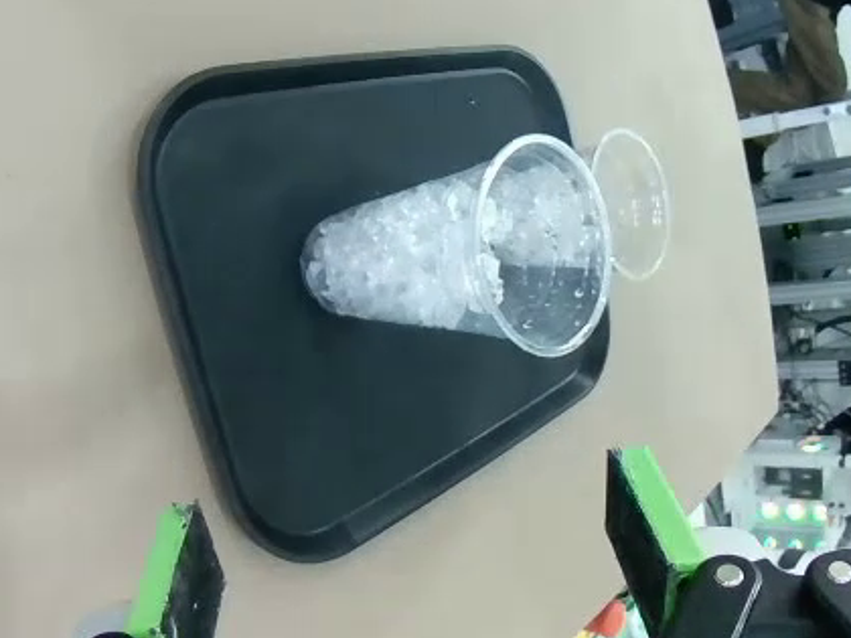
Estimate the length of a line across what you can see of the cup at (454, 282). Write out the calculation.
Physical size ≈ 12.9 cm
Endpoints: (366, 319), (606, 219)
Size in the image = √((606 - 366)² + (319 - 219)²) = 260 px
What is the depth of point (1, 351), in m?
0.293
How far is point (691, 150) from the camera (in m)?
0.716
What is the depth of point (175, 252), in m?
0.348
